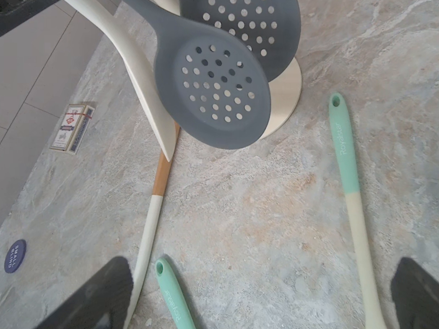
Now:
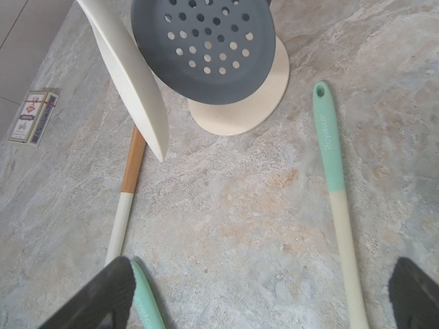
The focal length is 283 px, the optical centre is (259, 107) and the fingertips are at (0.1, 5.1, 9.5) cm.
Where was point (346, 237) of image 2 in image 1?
[361, 236]
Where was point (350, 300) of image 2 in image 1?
[366, 295]
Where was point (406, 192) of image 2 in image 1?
[417, 194]
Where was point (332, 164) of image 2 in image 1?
[347, 169]
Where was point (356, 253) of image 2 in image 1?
[370, 251]
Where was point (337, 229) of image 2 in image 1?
[352, 229]
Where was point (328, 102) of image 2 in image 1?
[343, 112]
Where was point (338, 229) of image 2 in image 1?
[353, 229]
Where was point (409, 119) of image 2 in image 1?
[419, 127]
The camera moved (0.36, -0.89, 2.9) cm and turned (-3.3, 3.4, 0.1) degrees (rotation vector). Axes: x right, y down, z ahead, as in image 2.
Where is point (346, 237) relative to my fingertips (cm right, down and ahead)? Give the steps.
Same point in image 1: (361, 236)
Lens distortion: small
Without the rotation = (361, 236) rotated by (3.3, -3.4, -0.1) degrees = (340, 214)
Disparity in y = 214 − 237 = -23 px
Pixels from centre = 214 − 107 = 107 px
Depth = (focal length × move down − pixels from centre × move ahead) / disparity = (283 × (-0.89) − 107 × 2.9) / (-23) = (-251.87 − 310.3) / (-23) = -562.17 / (-23) = 24.4 cm
Right of the camera ≈ 7.5 cm
Down from the camera ≈ 10.4 cm
From the fingertips = (right, down, depth) − fingertips = (7.5, 10.4, 24.4) − (0.1, 5.1, 9.5) = (7.4, 5.3, 14.9) cm
Between the fingers? no
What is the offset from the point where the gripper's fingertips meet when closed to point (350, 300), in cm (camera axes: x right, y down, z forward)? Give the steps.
Same point in image 1: (366, 295)
Lens distortion: small
Without the rotation = (366, 295) rotated by (3.3, -3.4, -0.1) degrees = (344, 269)
Disparity in y = 269 − 300 = -31 px
Pixels from centre = 269 − 107 = 162 px
Depth = (focal length × move down − pixels from centre × move ahead) / disparity = (283 × (-0.89) − 162 × 2.9) / (-31) = (-251.87 − 469.8) / (-31) = -721.67 / (-31) = 23.3 cm
Right of the camera ≈ 7.6 cm
Down from the camera ≈ 14.8 cm
From the fingertips = (right, down, depth) − fingertips = (7.6, 14.8, 23.3) − (0.1, 5.1, 9.5) = (7.5, 9.7, 13.8) cm
Between the fingers? no
